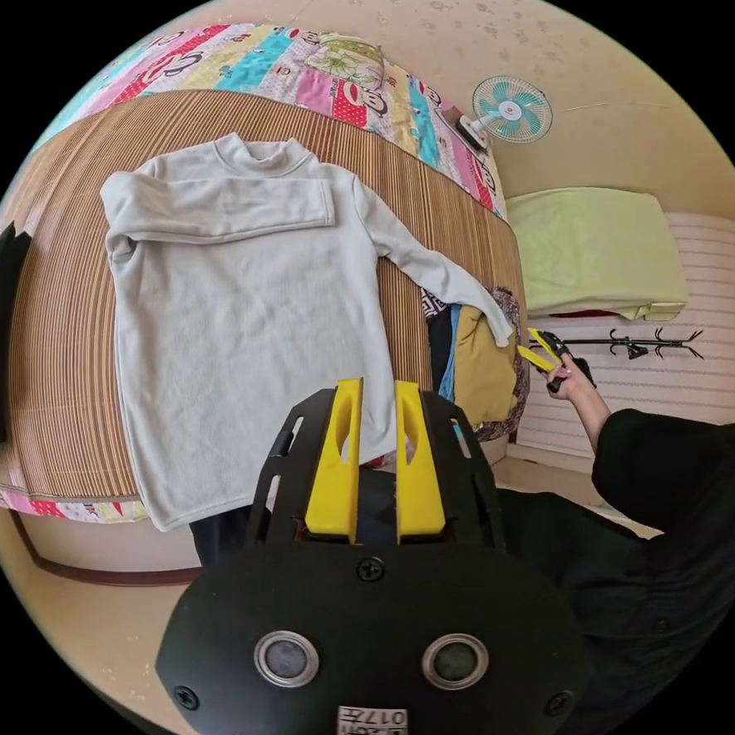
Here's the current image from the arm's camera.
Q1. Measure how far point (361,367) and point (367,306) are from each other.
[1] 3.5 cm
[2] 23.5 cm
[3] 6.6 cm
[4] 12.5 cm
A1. 4

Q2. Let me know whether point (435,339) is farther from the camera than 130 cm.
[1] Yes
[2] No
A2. 2

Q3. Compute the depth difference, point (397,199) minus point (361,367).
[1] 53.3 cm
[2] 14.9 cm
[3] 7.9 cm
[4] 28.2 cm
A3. 3

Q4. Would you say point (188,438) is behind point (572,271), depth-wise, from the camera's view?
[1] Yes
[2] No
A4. 2

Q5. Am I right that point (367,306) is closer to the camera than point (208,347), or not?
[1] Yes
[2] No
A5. 2

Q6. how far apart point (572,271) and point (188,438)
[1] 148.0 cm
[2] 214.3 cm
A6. 2

